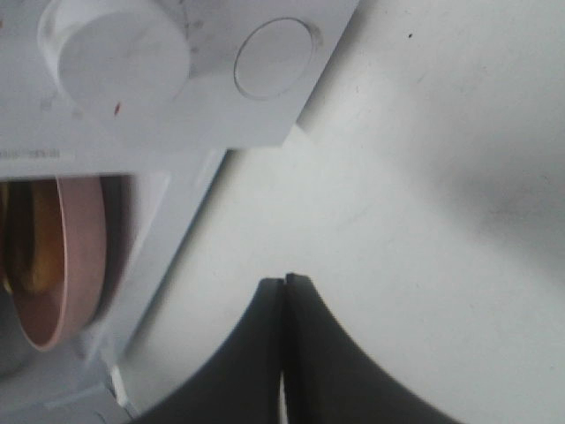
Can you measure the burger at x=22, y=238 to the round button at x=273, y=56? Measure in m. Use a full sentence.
Between the burger at x=22, y=238 and the round button at x=273, y=56, the distance is 0.27 meters.
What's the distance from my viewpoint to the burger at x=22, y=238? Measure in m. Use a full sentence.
The burger at x=22, y=238 has a depth from the camera of 0.34 meters.
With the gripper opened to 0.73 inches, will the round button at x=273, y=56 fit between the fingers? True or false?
False.
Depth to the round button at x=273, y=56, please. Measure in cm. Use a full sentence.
Along the camera's viewing axis, the round button at x=273, y=56 is 17 centimeters out.
